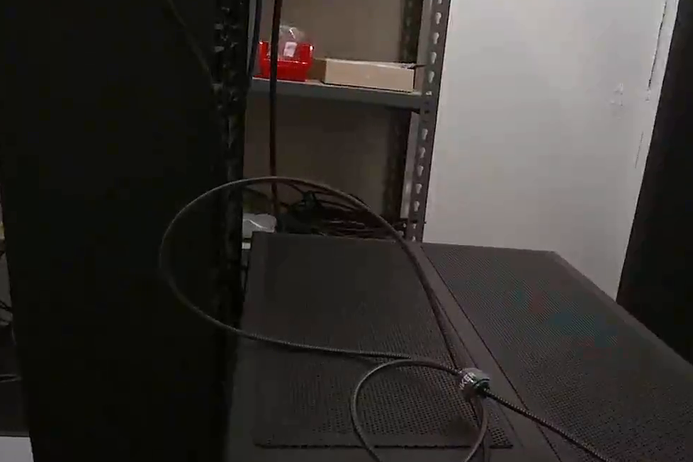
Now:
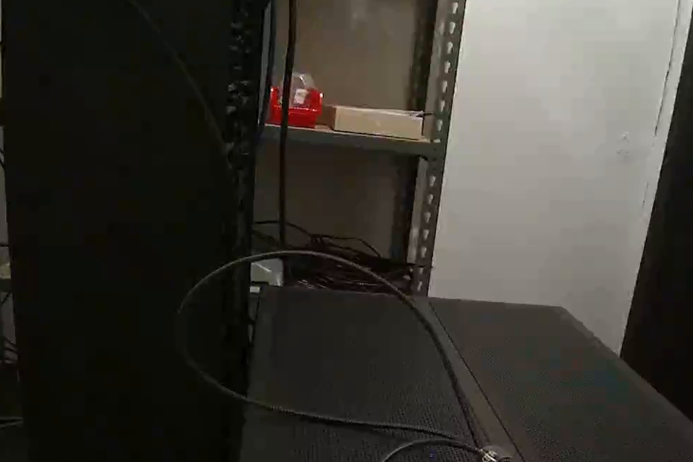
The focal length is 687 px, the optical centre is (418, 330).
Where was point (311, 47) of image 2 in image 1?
[299, 0]
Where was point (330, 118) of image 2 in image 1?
[320, 71]
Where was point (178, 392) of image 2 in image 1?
[171, 332]
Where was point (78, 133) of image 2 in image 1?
[66, 70]
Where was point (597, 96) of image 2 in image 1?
[591, 48]
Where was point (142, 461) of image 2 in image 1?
[138, 401]
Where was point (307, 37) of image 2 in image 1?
out of view
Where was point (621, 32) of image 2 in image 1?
out of view
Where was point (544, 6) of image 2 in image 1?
out of view
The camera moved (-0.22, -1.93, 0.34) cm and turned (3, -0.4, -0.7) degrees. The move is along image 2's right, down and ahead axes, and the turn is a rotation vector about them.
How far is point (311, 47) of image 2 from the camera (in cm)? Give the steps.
In image 1: (299, 0)
Lens distortion: too large to triangulate
Depth by eye ≈ 160.3 cm
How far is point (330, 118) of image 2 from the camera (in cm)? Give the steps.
In image 1: (320, 71)
Lens distortion: small
With the camera's turn undone = (320, 71) rotated by (-3, 0.4, 0.7) degrees = (330, 110)
Shift in y = 110 - 118 = -8 px, too small to triangulate
Depth by eye ≈ 140.8 cm
